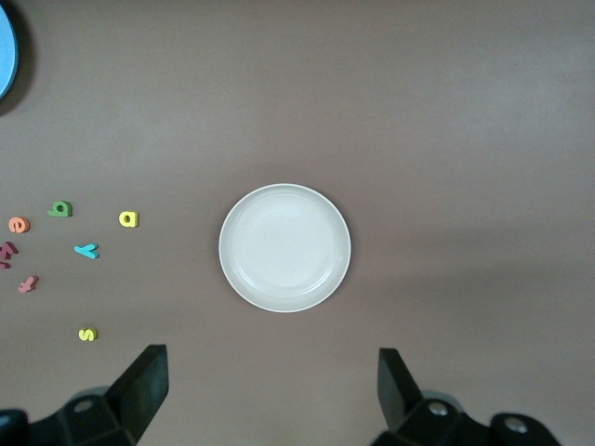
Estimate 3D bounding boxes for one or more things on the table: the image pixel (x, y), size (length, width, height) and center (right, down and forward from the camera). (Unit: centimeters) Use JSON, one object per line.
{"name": "white plate", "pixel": [284, 247], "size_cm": [19.5, 19.5, 2.0], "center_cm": [-1.9, 4.0, 55.9]}

